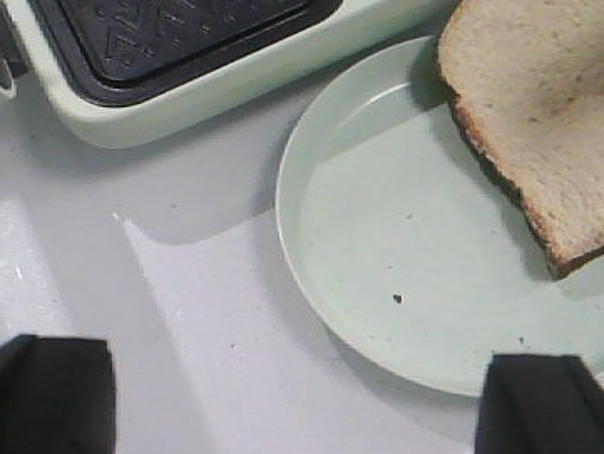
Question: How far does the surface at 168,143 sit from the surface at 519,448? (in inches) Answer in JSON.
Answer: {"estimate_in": 13.3}

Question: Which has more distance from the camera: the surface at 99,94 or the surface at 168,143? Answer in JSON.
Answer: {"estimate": "surface at 168,143"}

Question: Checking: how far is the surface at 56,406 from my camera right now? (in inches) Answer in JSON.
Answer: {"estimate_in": 3.8}

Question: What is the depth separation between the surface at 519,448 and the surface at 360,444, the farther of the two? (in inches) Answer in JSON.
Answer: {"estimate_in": 9.7}

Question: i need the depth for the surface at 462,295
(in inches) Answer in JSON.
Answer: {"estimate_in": 14.3}

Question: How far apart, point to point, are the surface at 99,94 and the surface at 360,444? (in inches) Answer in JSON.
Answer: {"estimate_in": 7.3}

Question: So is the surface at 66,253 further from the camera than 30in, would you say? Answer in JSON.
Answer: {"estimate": false}

